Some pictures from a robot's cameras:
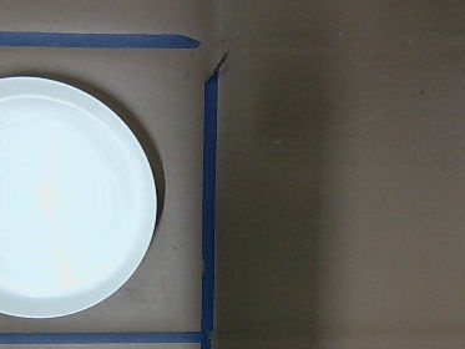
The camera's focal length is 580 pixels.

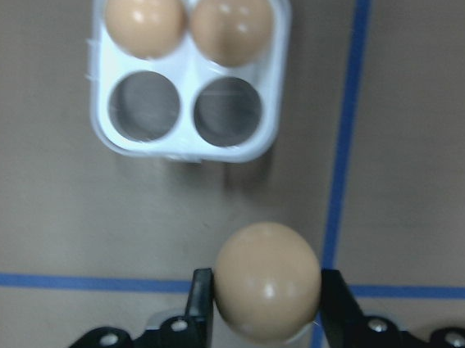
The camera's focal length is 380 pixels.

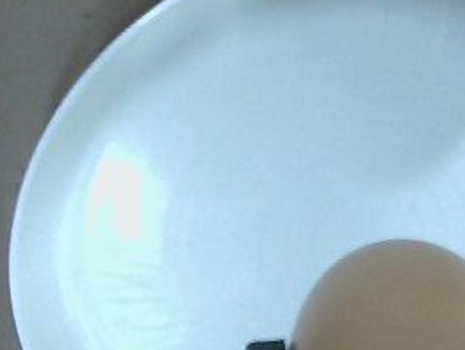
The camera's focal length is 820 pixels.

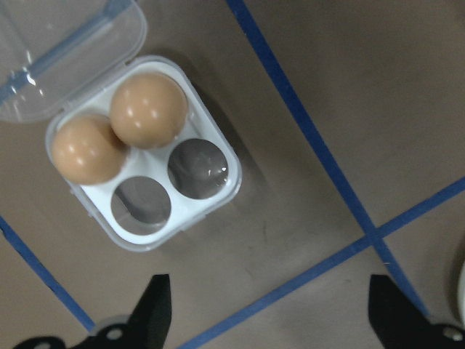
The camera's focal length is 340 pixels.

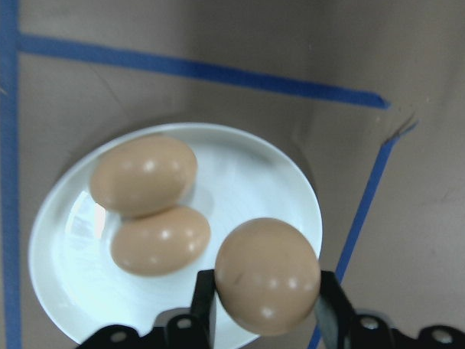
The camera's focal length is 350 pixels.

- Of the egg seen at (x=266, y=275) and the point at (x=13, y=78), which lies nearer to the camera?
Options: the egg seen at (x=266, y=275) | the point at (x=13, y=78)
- the egg seen at (x=266, y=275)
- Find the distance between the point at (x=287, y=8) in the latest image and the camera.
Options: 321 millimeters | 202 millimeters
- 202 millimeters
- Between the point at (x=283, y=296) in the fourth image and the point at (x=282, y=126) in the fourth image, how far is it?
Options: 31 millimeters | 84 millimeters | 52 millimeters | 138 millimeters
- 138 millimeters
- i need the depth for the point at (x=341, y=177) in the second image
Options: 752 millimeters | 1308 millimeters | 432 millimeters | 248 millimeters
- 248 millimeters
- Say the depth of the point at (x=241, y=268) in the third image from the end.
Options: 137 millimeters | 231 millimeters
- 231 millimeters
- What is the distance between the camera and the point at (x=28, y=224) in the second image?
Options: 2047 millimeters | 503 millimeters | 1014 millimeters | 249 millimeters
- 249 millimeters
